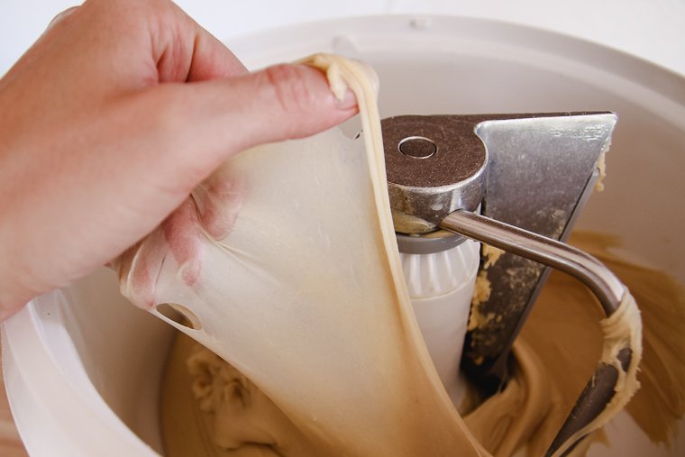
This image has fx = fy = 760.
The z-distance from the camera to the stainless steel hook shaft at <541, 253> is 11.5 inches.
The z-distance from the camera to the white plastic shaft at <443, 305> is 14.0 inches.
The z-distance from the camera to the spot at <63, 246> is 10.8 inches.
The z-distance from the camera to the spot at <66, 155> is 10.4 inches.
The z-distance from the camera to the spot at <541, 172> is 14.7 inches.
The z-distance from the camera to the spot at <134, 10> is 12.1 inches.
